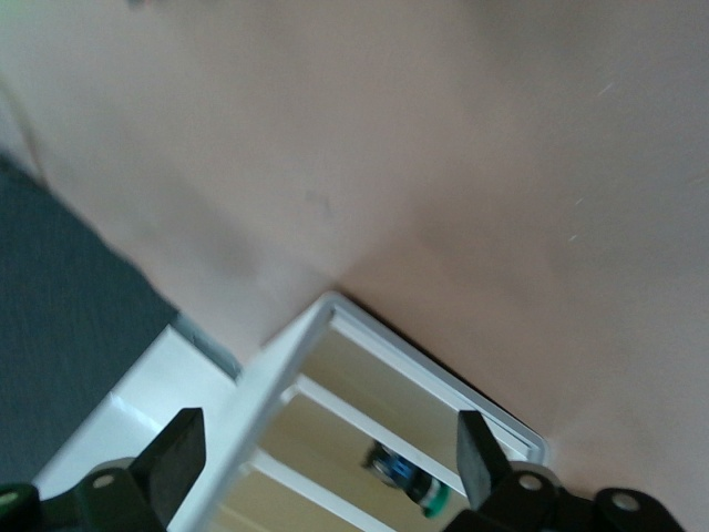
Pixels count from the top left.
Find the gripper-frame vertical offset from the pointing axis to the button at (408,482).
Down by 15.0cm.
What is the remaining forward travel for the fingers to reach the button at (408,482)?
Roughly 21.3cm.
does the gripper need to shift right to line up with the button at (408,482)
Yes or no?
Yes.
